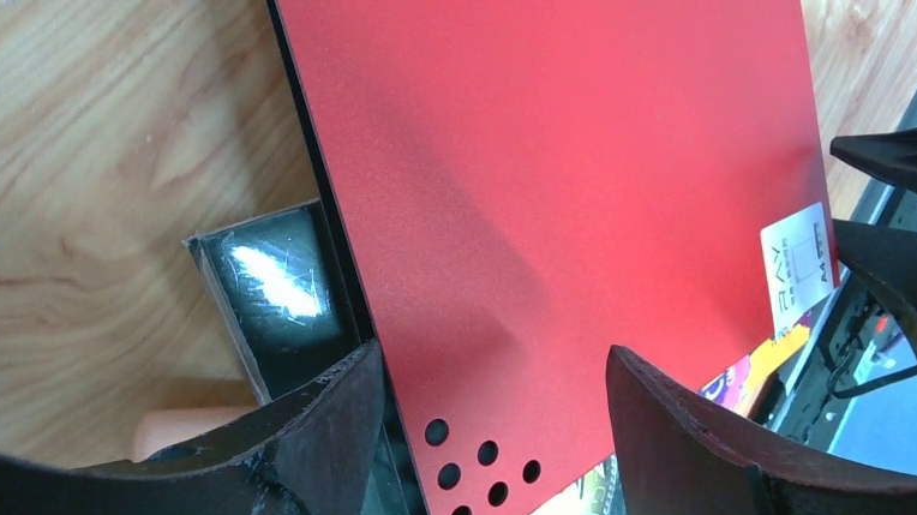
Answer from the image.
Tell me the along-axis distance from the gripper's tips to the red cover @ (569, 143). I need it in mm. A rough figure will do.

77

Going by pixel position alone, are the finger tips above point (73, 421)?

yes

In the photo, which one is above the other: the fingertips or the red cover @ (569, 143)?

the red cover @ (569, 143)

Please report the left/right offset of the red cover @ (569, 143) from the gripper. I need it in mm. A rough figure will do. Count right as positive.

25

